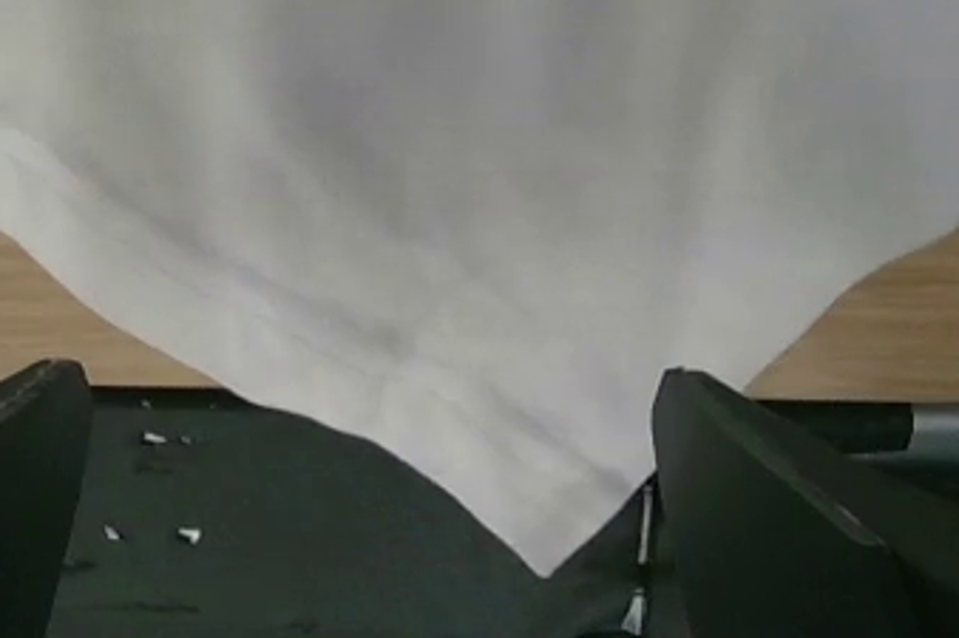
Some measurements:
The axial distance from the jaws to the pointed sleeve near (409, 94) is 0.04 m.
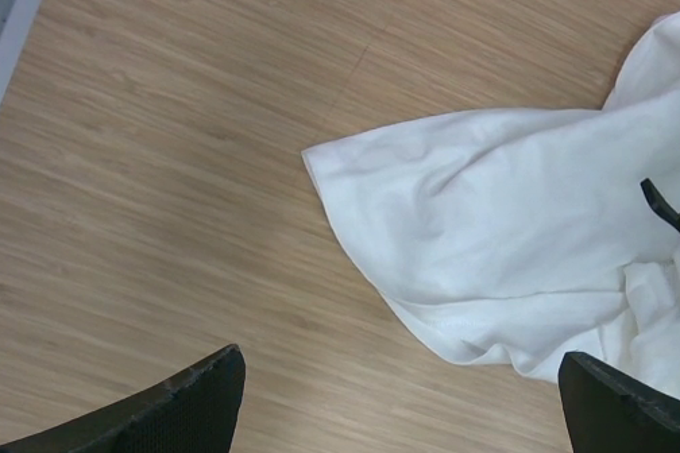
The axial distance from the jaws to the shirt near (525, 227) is 0.18 m.
